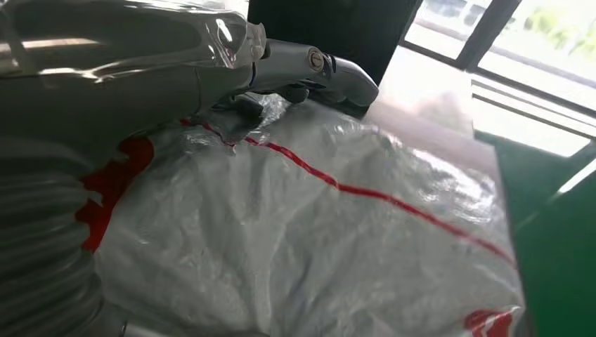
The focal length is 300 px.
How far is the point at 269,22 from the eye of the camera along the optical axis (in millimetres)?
275

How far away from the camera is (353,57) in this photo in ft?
0.877

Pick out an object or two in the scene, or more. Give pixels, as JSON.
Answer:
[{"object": "crinkled grey package", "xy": [316, 239]}]
